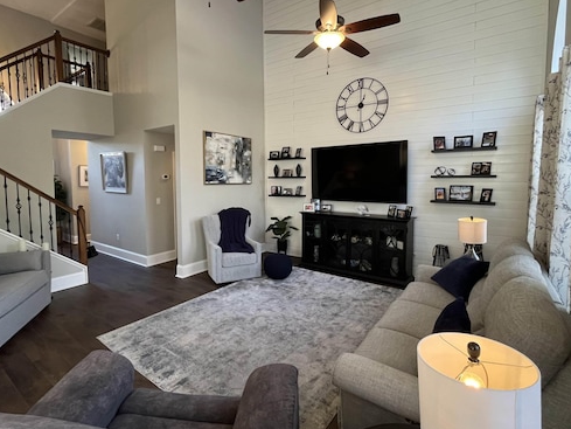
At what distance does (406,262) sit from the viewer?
457 centimetres

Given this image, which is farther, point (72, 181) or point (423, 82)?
point (72, 181)

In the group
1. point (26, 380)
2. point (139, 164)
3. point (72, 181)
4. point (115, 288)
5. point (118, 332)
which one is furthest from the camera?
point (72, 181)

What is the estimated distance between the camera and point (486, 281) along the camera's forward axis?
252cm

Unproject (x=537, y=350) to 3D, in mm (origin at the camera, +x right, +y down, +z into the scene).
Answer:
(1010, 540, 1351)

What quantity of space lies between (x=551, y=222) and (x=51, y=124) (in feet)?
20.7

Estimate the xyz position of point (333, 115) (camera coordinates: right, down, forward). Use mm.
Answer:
(799, -1711, 5307)

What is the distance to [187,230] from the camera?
472 cm

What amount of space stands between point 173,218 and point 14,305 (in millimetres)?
3045

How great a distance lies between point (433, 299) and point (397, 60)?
3.62m

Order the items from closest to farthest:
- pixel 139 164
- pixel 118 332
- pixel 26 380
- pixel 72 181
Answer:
pixel 26 380, pixel 118 332, pixel 139 164, pixel 72 181

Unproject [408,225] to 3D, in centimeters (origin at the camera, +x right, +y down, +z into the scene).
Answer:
(171, 13, 452)

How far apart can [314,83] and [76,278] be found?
484cm

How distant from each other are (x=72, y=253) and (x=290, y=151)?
4624 mm

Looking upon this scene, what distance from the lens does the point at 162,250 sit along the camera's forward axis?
18.2ft

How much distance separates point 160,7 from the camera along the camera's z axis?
176 inches

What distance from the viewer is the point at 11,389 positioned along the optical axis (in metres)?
2.23

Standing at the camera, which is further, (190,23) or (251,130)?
(251,130)

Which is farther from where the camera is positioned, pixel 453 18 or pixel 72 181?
pixel 72 181

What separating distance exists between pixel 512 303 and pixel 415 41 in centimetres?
422

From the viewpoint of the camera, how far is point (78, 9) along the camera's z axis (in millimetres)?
6485

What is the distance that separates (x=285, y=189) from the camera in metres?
5.94

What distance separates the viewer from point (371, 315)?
353 cm
